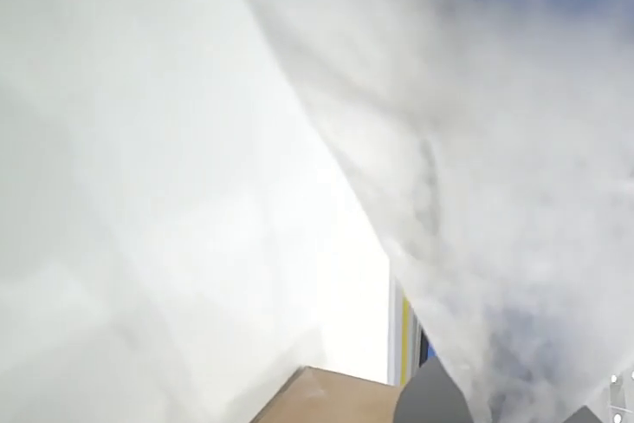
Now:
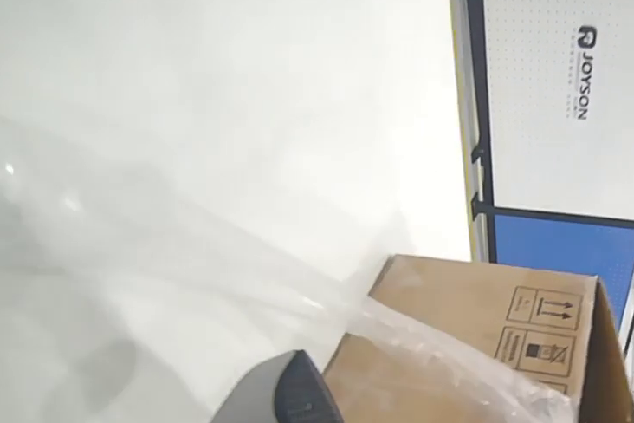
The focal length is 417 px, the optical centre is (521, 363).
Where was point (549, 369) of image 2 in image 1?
out of view
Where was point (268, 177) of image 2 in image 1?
[179, 297]
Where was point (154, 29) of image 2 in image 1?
[90, 181]
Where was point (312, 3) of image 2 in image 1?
[253, 153]
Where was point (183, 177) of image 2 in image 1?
[90, 302]
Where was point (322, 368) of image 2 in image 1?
out of view
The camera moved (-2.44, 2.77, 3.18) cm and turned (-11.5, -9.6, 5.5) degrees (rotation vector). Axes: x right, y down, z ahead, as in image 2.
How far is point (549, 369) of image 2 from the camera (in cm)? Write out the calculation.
Match in image 1: out of view, so can't triangulate
Depth by eye ≈ 26.4 cm
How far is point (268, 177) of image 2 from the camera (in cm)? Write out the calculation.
Match in image 1: (179, 297)
Lens distortion: too large to triangulate
Depth by eye ≈ 19.4 cm
